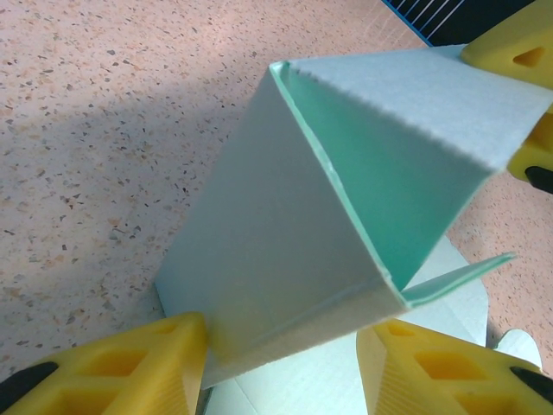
<question>Is it the point at (52, 95) or the point at (55, 347) that's closer to the camera?</question>
<answer>The point at (55, 347).</answer>
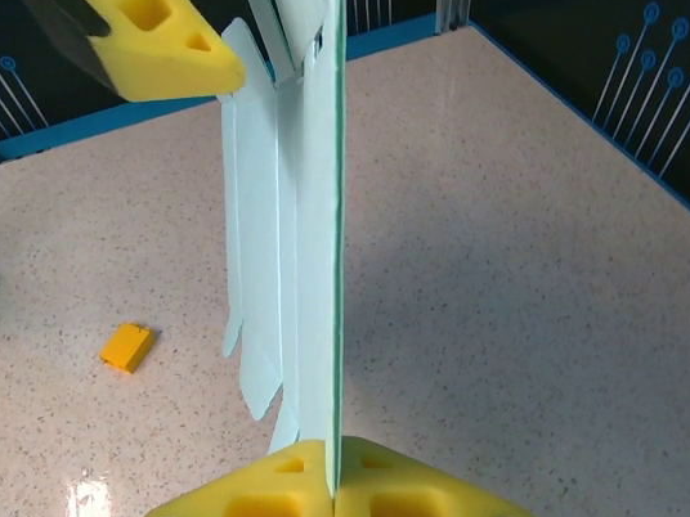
<question>Is it the point at (81, 72) or the point at (653, 446) that's closer to the camera?</question>
<answer>The point at (653, 446).</answer>
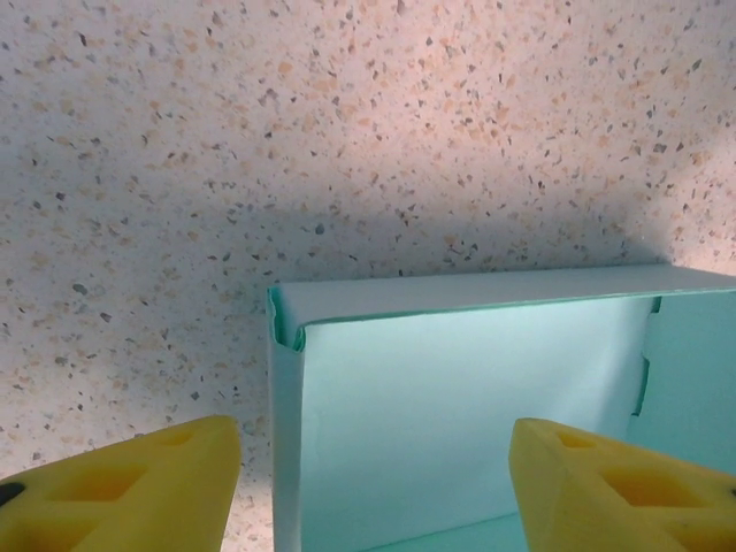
<question>Is it the point at (734, 214) or the point at (281, 30) that's closer to the camera?</question>
<answer>The point at (281, 30).</answer>
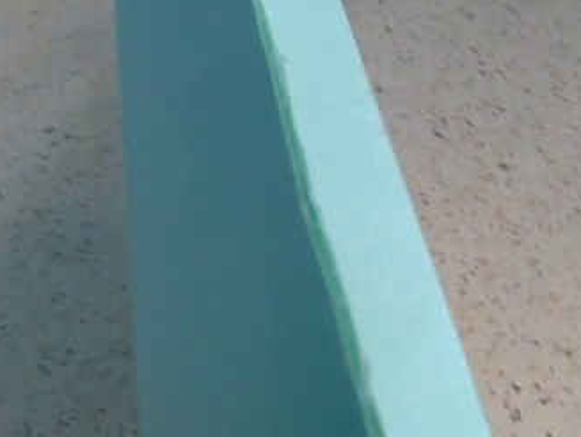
<question>Is it the point at (381, 354) or the point at (484, 205) that's closer to the camera?</question>
<answer>The point at (381, 354).</answer>
